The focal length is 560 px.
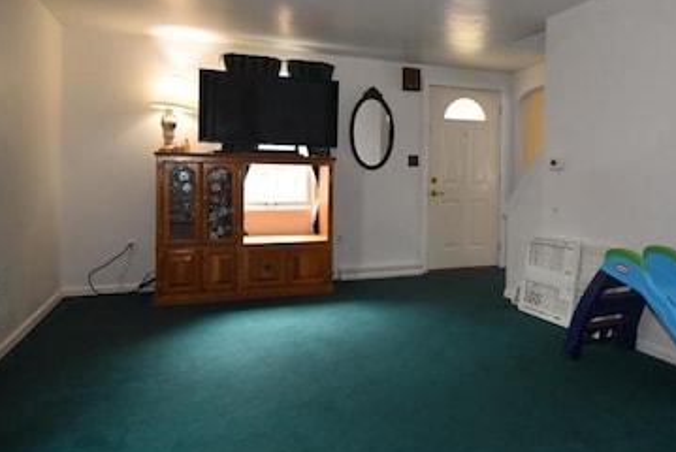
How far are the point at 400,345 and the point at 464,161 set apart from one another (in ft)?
10.3

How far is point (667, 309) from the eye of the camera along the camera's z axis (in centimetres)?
255

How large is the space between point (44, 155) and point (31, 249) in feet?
2.78

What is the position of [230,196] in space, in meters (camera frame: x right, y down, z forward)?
(-0.89, -0.27, 4.97)

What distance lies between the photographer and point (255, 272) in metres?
5.05

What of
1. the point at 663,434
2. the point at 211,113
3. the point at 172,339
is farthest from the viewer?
the point at 211,113

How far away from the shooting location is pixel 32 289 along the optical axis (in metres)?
4.33

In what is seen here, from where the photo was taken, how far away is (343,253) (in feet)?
19.2

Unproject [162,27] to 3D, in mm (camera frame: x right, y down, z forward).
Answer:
(-1467, -1713, 4892)

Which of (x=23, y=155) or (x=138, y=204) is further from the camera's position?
(x=138, y=204)

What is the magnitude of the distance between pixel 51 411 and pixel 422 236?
403 cm

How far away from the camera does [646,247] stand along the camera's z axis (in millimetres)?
3141

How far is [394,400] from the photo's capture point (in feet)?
9.09

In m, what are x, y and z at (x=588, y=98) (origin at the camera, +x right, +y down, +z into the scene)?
(1.78, -0.90, 3.68)

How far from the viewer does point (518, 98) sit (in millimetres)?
6158

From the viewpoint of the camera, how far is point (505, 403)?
2675 mm

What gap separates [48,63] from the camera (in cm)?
467

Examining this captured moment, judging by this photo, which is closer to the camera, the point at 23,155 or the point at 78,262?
the point at 23,155

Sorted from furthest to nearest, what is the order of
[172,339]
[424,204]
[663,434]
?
[424,204], [172,339], [663,434]

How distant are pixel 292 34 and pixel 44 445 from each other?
3643 millimetres

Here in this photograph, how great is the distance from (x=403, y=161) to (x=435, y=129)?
1.75 ft

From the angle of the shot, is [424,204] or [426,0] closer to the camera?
[426,0]

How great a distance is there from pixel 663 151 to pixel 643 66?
56cm
